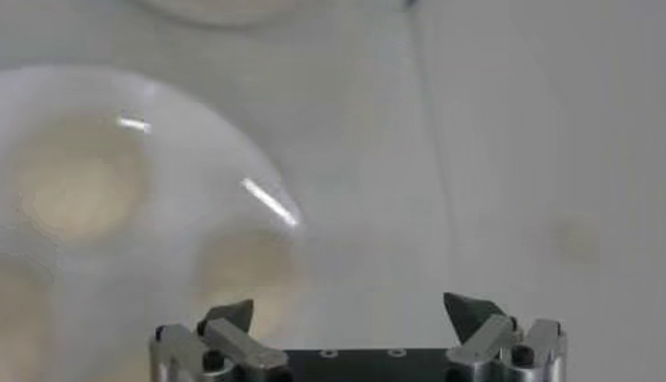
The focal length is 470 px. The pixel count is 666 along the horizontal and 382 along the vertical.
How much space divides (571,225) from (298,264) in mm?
291

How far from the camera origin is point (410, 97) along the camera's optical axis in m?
0.593

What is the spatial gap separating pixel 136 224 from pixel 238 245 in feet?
0.265

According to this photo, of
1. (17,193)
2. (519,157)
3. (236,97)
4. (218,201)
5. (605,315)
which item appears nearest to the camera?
(17,193)

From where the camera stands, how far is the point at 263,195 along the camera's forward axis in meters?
0.388

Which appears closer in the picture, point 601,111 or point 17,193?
point 17,193

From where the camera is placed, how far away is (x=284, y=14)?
486mm

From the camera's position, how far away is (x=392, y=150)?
54.4 cm

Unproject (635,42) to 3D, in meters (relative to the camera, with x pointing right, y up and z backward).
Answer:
(0.296, 0.146, -0.460)

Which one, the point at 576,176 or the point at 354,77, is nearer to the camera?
the point at 576,176

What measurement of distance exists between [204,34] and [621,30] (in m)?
0.406

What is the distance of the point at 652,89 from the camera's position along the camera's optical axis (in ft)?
1.461

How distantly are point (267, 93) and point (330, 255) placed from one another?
165mm

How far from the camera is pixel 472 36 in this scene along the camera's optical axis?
0.587 meters

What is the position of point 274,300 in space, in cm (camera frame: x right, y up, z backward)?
(-4.8, -8.9, -38.2)

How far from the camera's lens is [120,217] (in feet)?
1.060

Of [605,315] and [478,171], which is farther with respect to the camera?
[478,171]

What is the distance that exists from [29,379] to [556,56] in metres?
0.549

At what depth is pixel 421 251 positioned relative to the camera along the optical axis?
1.748ft

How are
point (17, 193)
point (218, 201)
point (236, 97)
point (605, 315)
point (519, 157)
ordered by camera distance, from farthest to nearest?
point (519, 157) → point (605, 315) → point (236, 97) → point (218, 201) → point (17, 193)

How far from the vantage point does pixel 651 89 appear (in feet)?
1.464

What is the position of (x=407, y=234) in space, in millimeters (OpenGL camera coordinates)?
(83, -49, -526)

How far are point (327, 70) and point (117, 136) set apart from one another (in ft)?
0.811
